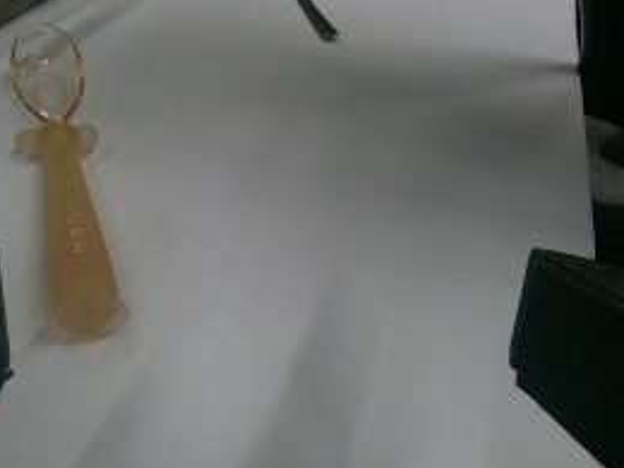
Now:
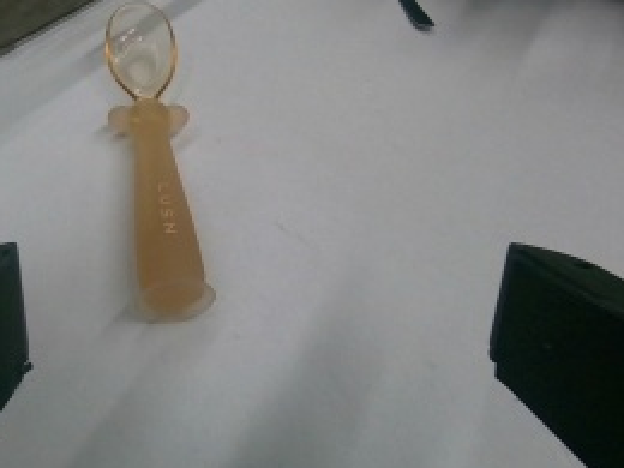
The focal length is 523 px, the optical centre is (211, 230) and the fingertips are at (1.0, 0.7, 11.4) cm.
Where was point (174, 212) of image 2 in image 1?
[83, 231]
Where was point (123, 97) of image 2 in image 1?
[31, 120]
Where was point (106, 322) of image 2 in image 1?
[22, 347]
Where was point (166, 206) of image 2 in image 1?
[74, 225]
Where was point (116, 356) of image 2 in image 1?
[36, 380]
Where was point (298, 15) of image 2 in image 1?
[207, 32]
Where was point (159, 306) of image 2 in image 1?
[74, 326]
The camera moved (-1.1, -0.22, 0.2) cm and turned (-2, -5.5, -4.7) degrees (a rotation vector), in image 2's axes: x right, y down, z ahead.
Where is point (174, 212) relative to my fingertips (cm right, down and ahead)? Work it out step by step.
Match in image 1: (83, 231)
Lens distortion: small
With the camera's turn undone = (83, 231) rotated by (2, 5.5, 4.7) degrees = (136, 205)
Parallax in x = 136 − 174 = -38 px
Pixels from centre = 136 − 211 = -75 px
Depth = (focal length × move right − pixels from centre × move ahead) / parallax = (523 × (-1.1) − (-75) × 0.2) / (-38) = (-575.3 − (-15)) / (-38) = -560.3 / (-38) = 14.7 cm
Right of the camera = (x − centre x) × depth / focal length = (174 − 211) × 14.7 / 523 = -1.0 cm
Down from the camera = (y − centre y) × depth / focal length = (212 − 230) × 14.7 / 523 = -0.5 cm
Offset = (right, down, depth) − fingertips = (-1.0, -0.5, 14.7) − (1.0, 0.7, 11.4) = (-2.0, -1.2, 3.3) cm
Between the fingers? no
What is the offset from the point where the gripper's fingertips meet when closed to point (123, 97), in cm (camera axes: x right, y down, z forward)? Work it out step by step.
Match in image 1: (31, 120)
Lens distortion: small
With the camera's turn undone = (31, 120) rotated by (2, 5.5, 4.7) degrees = (94, 92)
Parallax in x = 94 − 123 = -29 px
Pixels from centre = 94 − 211 = -117 px
Depth = (focal length × move right − pixels from centre × move ahead) / parallax = (523 × (-1.1) − (-117) × 0.2) / (-29) = (-575.3 − (-23.4)) / (-29) = -551.9 / (-29) = 19.0 cm
Right of the camera = (x − centre x) × depth / focal length = (123 − 211) × 19.0 / 523 = -3.2 cm
Down from the camera = (y − centre y) × depth / focal length = (97 − 230) × 19.0 / 523 = -4.8 cm
Offset = (right, down, depth) − fingertips = (-3.2, -4.8, 19.0) − (1.0, 0.7, 11.4) = (-4.2, -5.5, 7.6) cm
Between the fingers? no
